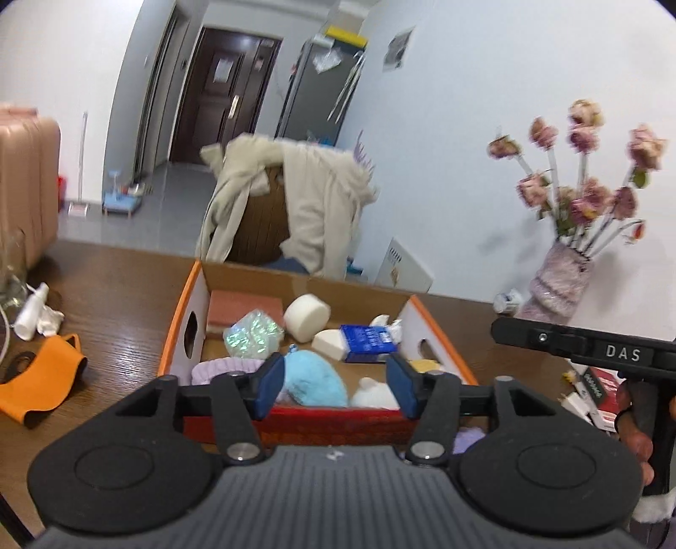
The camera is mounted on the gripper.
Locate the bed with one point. The camera can't see the bed from here.
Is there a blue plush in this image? Yes
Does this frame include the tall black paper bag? No
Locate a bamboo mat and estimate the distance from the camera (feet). I can't answer that: there isn't a bamboo mat in the photo.
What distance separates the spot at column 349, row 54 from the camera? 7.7 ft
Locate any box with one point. column 180, row 321
